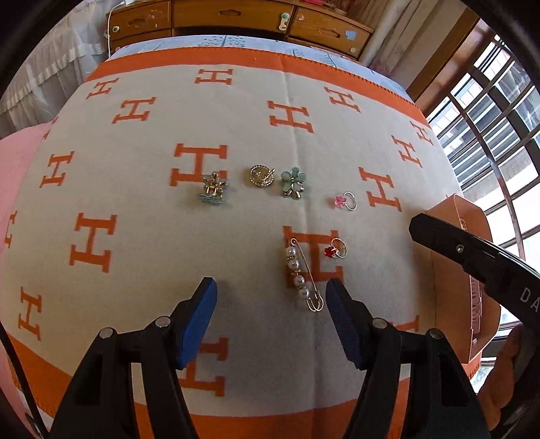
From the viewpoint of the camera, is the pearl pin to the right or left of the blue-gold brooch seen at (213, 189)? Answer: right
If the gripper fingers can only open to 30 millimetres, is the teal flower brooch seen at (293, 182) narrow enough to fit between them? Write 1 for yes and 0 for no. Answer: 1
camera frame: the location of the blue-gold brooch seen at (213, 189) relative to the round gold brooch seen at (261, 176), as left/right, up/down, forward/back distances? A rough figure will do. Answer: 32 millimetres left, 14 millimetres down and 22 millimetres back
Does the round gold brooch seen at (261, 176) measure over 50 millimetres across? Write 1 for yes and 0 for no. Answer: 0
In the wrist camera's frame, what's the left/right, up/down and forward/back translation from the teal flower brooch seen at (293, 182) to the pearl pin seen at (301, 275)? A rough figure will do. Answer: 3 millimetres right, 68 millimetres down and 23 millimetres back
